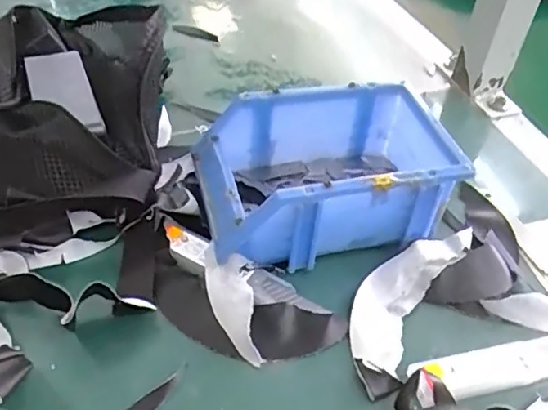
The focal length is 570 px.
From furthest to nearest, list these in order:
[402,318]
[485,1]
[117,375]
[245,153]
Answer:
[485,1] > [245,153] > [402,318] > [117,375]

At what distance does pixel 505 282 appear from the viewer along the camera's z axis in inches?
15.97

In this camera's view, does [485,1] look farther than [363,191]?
Yes

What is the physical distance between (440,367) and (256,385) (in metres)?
0.11

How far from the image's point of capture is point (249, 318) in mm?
366

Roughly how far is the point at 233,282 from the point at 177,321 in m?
0.04

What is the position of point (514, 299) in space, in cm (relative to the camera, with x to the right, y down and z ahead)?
(16.4, 6.4, 38.6)

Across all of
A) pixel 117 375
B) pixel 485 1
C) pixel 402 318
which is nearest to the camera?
pixel 117 375

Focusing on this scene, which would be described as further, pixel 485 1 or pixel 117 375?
pixel 485 1

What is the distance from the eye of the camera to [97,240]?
413 mm

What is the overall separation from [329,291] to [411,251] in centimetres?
6.8

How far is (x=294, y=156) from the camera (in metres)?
0.49

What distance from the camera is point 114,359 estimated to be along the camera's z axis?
0.35 m

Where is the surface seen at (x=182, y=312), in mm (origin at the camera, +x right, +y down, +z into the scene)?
(-60, 71, 375)

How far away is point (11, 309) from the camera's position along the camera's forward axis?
0.37 meters

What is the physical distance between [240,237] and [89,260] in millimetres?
118

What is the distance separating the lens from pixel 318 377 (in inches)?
13.83

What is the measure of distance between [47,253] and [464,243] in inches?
11.91

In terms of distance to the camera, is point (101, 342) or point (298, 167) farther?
point (298, 167)

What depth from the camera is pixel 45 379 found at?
0.34m

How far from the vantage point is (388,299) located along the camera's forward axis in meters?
0.39

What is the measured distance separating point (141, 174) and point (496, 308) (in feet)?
0.88

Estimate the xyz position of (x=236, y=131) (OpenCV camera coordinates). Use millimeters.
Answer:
(-29, -58, 447)
